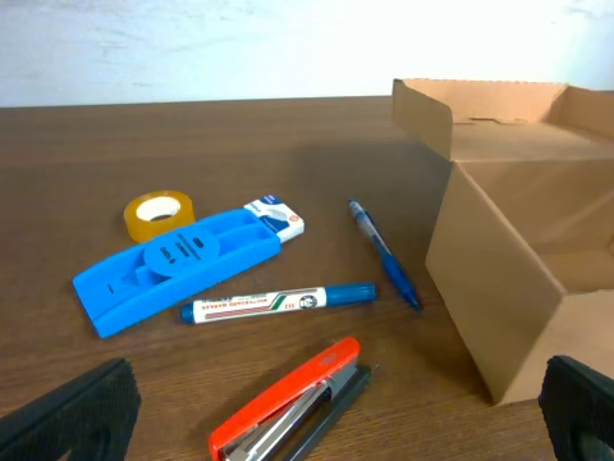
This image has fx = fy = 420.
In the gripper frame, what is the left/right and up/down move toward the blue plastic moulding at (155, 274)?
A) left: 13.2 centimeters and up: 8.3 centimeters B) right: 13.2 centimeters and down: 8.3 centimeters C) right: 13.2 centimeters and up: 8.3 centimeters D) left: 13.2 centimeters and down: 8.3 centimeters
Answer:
D)
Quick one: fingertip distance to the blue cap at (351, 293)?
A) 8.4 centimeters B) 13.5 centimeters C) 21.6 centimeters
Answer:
C)
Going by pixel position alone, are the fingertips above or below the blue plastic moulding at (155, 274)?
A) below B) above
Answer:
A)
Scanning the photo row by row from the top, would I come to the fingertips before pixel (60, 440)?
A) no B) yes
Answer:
B)
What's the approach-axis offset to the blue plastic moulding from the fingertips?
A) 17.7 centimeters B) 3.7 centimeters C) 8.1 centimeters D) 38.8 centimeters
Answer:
A)
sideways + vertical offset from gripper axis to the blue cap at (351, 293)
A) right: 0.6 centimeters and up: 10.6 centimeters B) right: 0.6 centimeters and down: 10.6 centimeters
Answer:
B)
